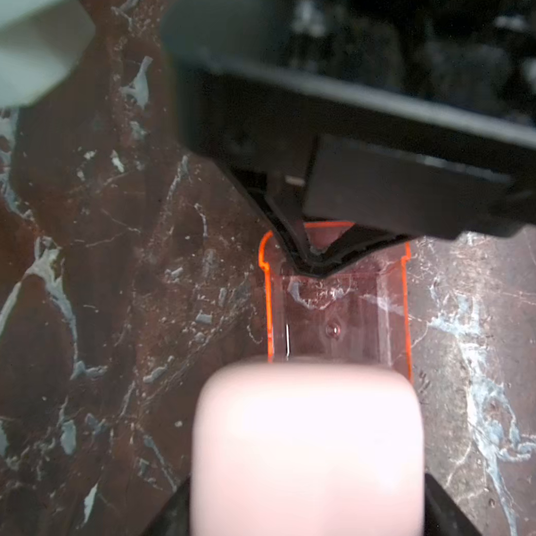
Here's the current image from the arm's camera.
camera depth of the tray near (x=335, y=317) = 0.157 m
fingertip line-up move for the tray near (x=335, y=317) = 0.012 m right; 0.007 m up
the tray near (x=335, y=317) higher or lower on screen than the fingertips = higher
